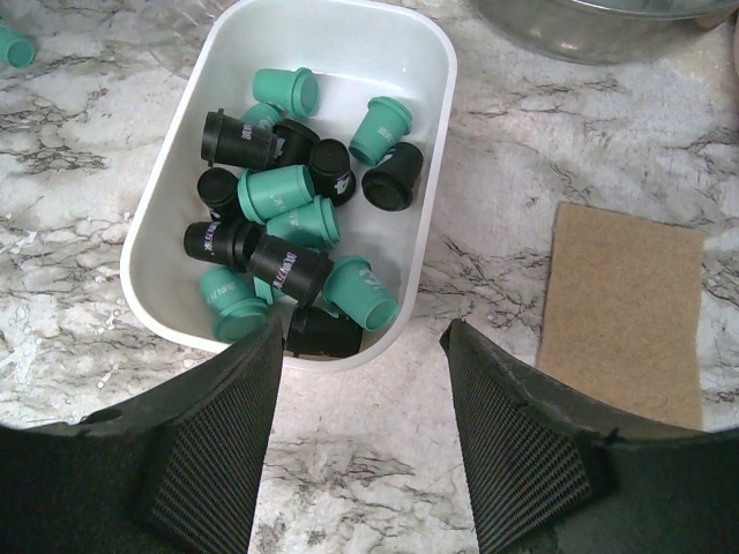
The estimated depth of the point at <349, 423> from the camera is 0.28 m.
The point at <710, 473> and the point at <349, 423> are 0.26 m apart.
The distance from the camera to the point at <462, 470> is 0.28 m.
